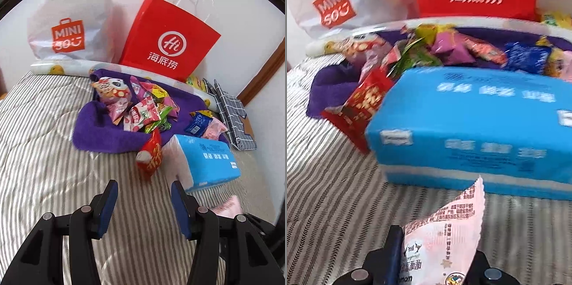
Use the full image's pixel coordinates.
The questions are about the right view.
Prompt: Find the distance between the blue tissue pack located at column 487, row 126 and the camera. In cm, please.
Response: 12.2 cm

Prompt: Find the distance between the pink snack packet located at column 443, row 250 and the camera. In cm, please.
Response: 8.0 cm

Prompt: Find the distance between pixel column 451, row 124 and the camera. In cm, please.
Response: 12.6 cm

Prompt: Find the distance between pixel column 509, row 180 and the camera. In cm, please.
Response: 13.8 cm

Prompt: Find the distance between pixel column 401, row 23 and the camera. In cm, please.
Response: 37.3 cm

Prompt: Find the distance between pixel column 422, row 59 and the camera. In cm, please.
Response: 23.5 cm

